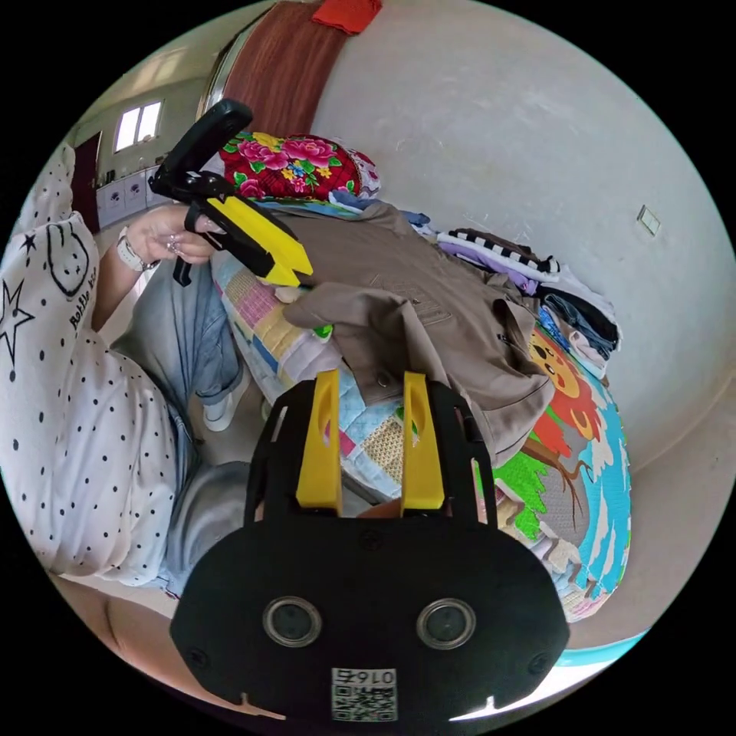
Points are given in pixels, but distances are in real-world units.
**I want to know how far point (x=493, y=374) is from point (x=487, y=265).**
57.3 centimetres

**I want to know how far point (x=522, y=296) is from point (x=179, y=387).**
93.5 centimetres

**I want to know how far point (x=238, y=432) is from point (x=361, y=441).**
65.8 centimetres

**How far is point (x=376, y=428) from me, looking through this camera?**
21.8 centimetres

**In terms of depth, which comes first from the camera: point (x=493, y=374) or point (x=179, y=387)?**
Point (x=493, y=374)

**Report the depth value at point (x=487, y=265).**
58.6 centimetres

